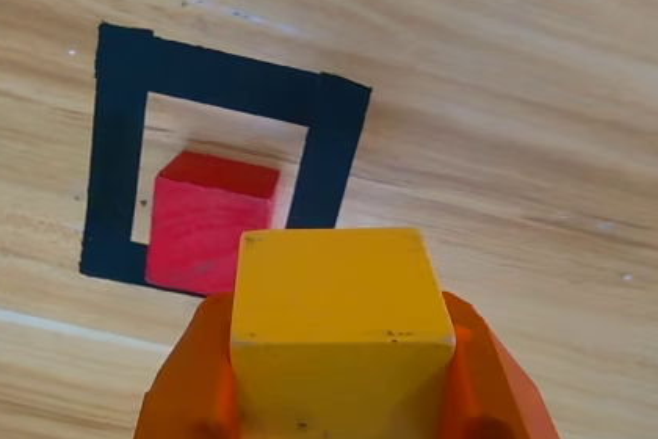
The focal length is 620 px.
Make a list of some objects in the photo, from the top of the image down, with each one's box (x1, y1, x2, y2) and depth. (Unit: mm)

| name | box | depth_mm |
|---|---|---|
| black tape square | [80, 24, 371, 292] | 228 |
| red cube | [146, 151, 279, 295] | 203 |

